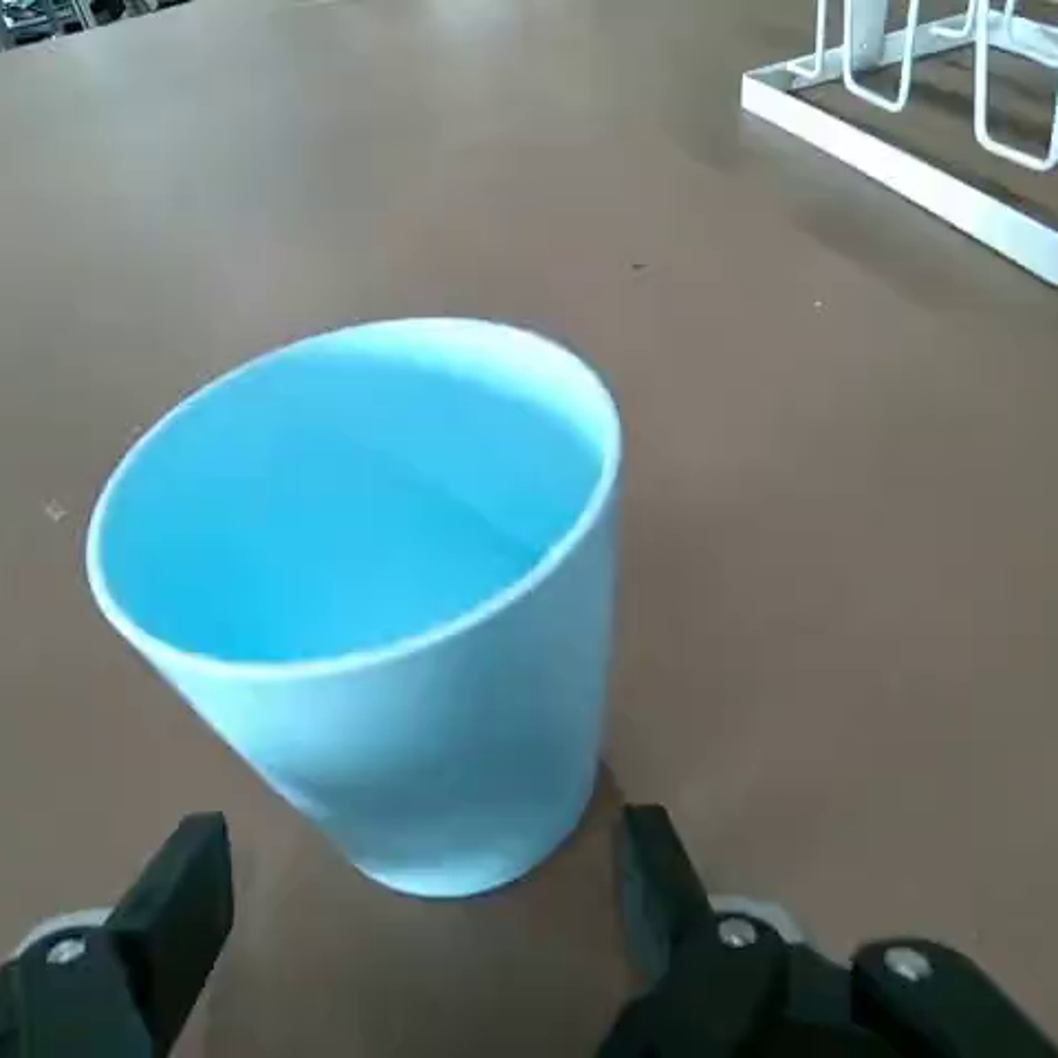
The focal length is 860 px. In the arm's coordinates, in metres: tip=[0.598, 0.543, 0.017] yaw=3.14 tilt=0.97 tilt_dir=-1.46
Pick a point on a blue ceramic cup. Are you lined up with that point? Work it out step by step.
Blue ceramic cup: pixel (481, 730)
Where the gripper would land, going straight down: (447, 861)
Gap right in the image ≈ 0.017 m
Gap up in the image ≈ -0.012 m (measured in the arm's xy plane; from this camera angle, the point appears above the landing spot)
Image right, in the arm's axes = (cos(yaw), sin(yaw)) = (cos(3.14), sin(3.14)) = (-1.000, 0.002)
Image up, in the arm's axes = (-sin(yaw), cos(yaw)) = (-0.002, -1.000)
Move = gap right · image right + gap up · image up = 0.017 · (-1.000, 0.002) + (-0.012) · (-0.002, -1.000) = (-0.017, 0.012) m
Target = tip + move = (0.598, 0.543) + (-0.017, 0.012) = (0.581, 0.555) m
Length of the move = √((-0.017)² + 0.012²) = 0.021 m
Lined up (within 0.02 m)? 0.021 ≥ 0.02, so no
